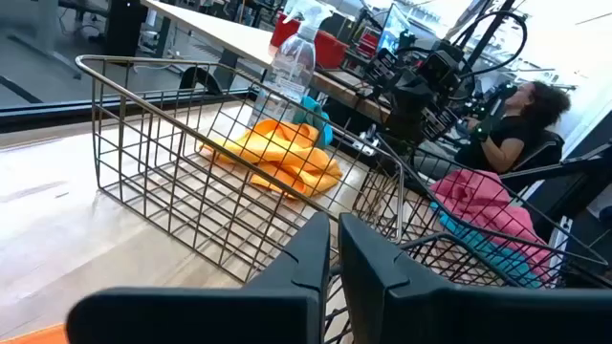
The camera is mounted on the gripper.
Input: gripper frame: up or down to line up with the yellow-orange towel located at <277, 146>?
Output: You'd move down.
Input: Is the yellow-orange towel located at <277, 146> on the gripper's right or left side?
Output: Easy: left.
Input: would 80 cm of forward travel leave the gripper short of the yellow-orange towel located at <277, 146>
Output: No
